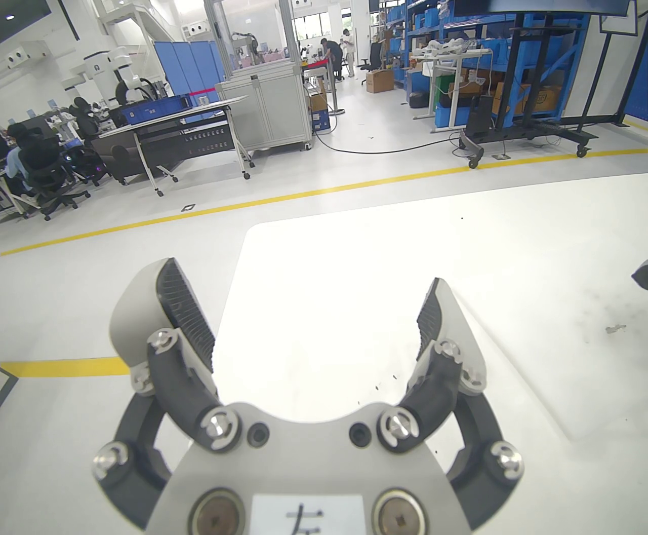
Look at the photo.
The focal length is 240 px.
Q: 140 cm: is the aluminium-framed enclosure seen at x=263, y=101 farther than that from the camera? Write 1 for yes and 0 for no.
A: 1
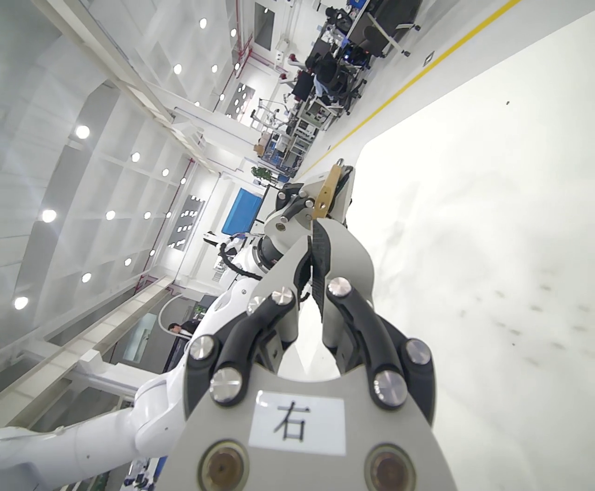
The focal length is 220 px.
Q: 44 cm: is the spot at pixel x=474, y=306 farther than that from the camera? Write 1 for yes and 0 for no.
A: 0
